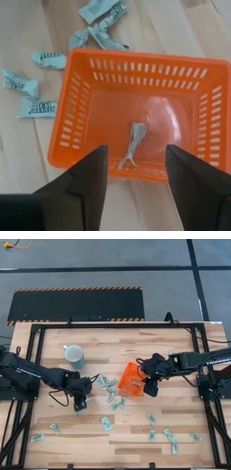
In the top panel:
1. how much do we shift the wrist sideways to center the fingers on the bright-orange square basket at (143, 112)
Right by 0.019 m
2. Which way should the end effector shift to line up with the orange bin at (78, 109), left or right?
Left
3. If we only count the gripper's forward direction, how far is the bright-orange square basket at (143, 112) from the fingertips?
About 0.132 m
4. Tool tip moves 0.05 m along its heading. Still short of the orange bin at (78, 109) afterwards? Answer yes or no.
Yes
